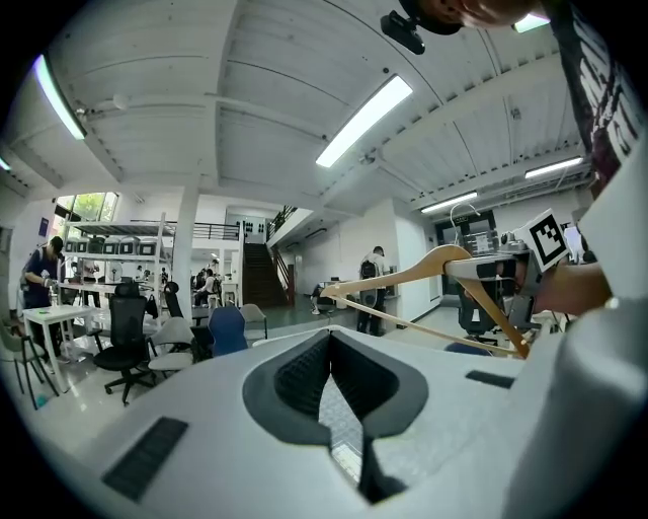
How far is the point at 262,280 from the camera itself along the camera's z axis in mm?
4837

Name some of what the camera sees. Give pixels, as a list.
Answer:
- hanger (425, 273)

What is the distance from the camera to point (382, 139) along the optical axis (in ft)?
5.197

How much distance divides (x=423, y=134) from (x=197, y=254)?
28.354ft

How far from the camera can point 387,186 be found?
2687 mm

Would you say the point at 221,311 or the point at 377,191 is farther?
the point at 377,191

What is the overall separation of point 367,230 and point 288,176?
2.130 metres

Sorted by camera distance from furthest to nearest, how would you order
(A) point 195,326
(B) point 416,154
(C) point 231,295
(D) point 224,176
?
(C) point 231,295
(D) point 224,176
(B) point 416,154
(A) point 195,326

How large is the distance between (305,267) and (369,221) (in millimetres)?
3185

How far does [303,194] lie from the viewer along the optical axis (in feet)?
9.563

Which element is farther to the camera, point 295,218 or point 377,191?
point 295,218

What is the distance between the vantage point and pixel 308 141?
64.59 inches

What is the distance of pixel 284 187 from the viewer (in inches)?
104.41

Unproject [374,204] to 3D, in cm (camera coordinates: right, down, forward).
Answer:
(111.4, -123.2, 338.7)

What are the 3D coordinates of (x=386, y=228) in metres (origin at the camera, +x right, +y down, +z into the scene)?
(1.280, -0.606, 3.123)

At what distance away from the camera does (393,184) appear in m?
2.644

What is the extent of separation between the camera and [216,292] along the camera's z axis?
12.126 ft

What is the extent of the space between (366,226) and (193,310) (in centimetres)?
490.6
